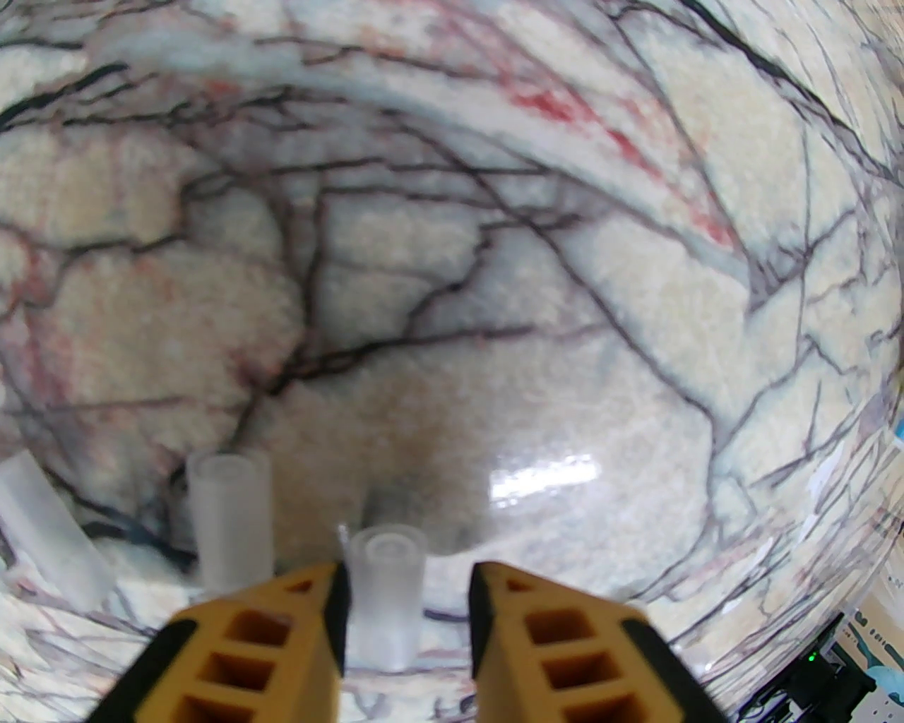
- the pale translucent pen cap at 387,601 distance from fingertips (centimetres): 1.3
